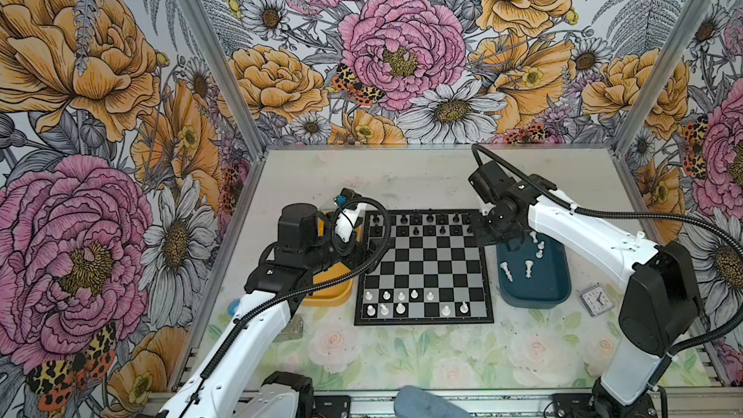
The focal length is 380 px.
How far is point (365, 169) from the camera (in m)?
1.218
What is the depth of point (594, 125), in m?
1.220
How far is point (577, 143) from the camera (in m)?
1.283
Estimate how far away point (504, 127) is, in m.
1.227
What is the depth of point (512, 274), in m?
0.941
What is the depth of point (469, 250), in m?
0.976
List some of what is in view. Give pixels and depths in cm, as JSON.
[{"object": "black white chessboard", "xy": [434, 271], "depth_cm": 94.0}, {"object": "yellow plastic tray", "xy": [335, 295], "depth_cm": 85.5}, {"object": "white chess piece lying", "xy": [503, 263], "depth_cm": 95.3}]
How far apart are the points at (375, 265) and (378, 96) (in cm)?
58.1
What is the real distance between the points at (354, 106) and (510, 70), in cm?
47.3
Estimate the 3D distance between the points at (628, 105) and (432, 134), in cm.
60.8
